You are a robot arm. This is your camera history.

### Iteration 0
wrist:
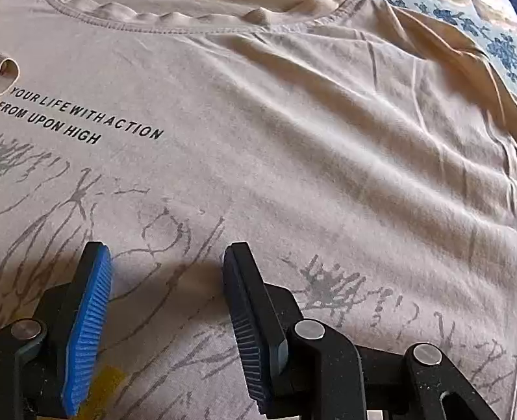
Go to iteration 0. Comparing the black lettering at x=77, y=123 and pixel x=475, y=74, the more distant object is pixel x=475, y=74.

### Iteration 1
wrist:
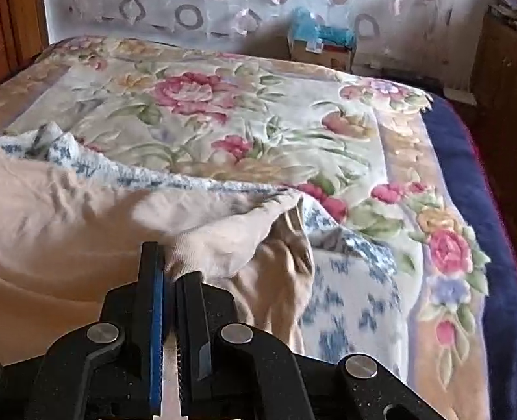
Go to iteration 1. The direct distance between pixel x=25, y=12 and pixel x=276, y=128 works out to 997mm.
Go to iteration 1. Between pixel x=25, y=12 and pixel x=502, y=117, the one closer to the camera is pixel x=25, y=12.
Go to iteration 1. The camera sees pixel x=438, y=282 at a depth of 698mm.
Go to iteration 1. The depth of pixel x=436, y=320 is 626mm.
